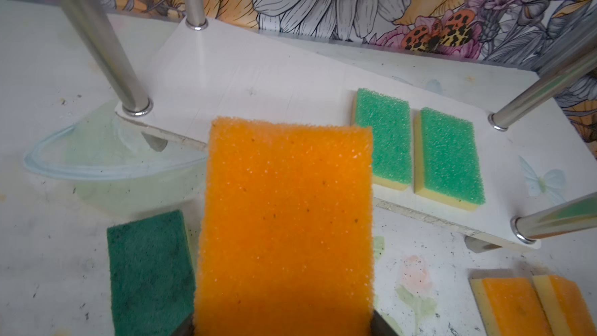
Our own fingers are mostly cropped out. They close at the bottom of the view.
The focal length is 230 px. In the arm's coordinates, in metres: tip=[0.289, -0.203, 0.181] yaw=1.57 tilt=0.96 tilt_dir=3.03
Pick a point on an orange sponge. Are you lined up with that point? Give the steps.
Orange sponge: pixel (284, 299)
Where the gripper would land if lowered vertically: (282, 326)
Error right in the image ≈ -0.002 m
Error up in the image ≈ 0.008 m
Image right, in the arm's axes = (cos(yaw), sin(yaw)) = (cos(1.57), sin(1.57)) = (0.001, 1.000)
Image up, in the arm's axes = (-sin(yaw), cos(yaw)) = (-1.000, 0.001)
Move = error right × image right + error up × image up = -0.002 × (0.001, 1.000) + 0.008 × (-1.000, 0.001) = (-0.008, -0.002) m
Goal = tip + move = (0.289, -0.203) + (-0.008, -0.002) = (0.281, -0.205) m
Length of the move = √((-0.008)² + (-0.002)²) = 0.008 m
Lined up (within 0.02 m)? 0.008 < 0.02, so yes
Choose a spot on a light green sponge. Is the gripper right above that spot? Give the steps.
Light green sponge: pixel (448, 167)
Where the gripper would land if lowered vertically: (282, 326)
Error right in the image ≈ 0.202 m
Error up in the image ≈ 0.145 m
Image right, in the arm's axes = (cos(yaw), sin(yaw)) = (cos(1.57), sin(1.57)) = (0.001, 1.000)
Image up, in the arm's axes = (-sin(yaw), cos(yaw)) = (-1.000, 0.001)
Move = error right × image right + error up × image up = 0.202 × (0.001, 1.000) + 0.145 × (-1.000, 0.001) = (-0.145, 0.202) m
Goal = tip + move = (0.289, -0.203) + (-0.145, 0.202) = (0.144, -0.001) m
Length of the move = √((-0.145)² + 0.202²) = 0.249 m
Lined up (within 0.02 m)? 0.249 ≥ 0.02, so no
